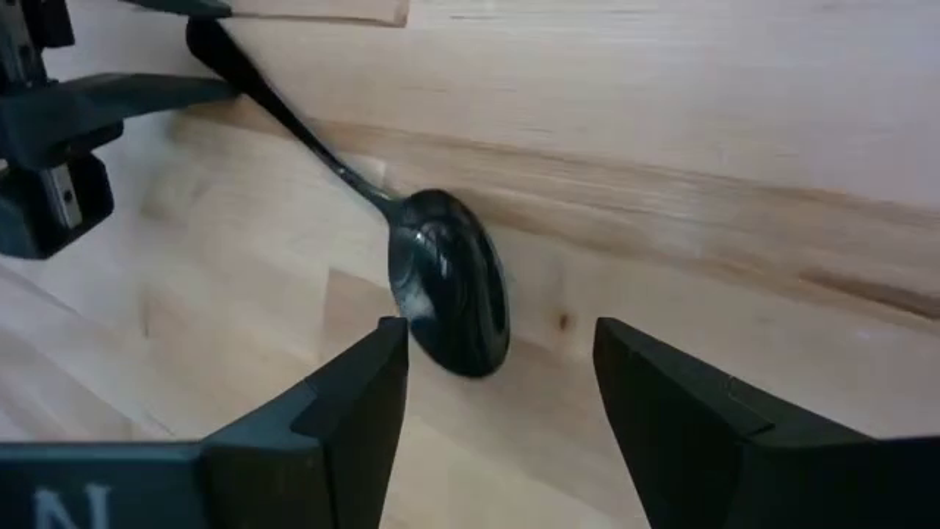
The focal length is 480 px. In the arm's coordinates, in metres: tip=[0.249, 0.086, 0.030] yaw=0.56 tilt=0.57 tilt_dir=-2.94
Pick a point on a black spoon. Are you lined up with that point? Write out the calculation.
Black spoon: at (445, 271)
Where the gripper would land: (567, 306)
Offset right in the picture: about -0.028 m
Offset up in the picture: about 0.012 m
Picture right, in the arm's axes = (cos(yaw), sin(yaw)) = (cos(0.56), sin(0.56)) = (0.847, 0.531)
Picture up, in the arm's axes = (-sin(yaw), cos(yaw)) = (-0.531, 0.847)
Move = offset right * picture right + offset up * picture up = -0.028 * (0.847, 0.531) + 0.012 * (-0.531, 0.847) = (-0.030, -0.005) m
New position = tip + move = (0.249, 0.086) + (-0.030, -0.005) = (0.219, 0.081) m
Distance to move = sqrt((-0.030)^2 + (-0.005)^2) = 0.030 m
Lined up (within 0.02 m)? 0.030 >= 0.02, so no
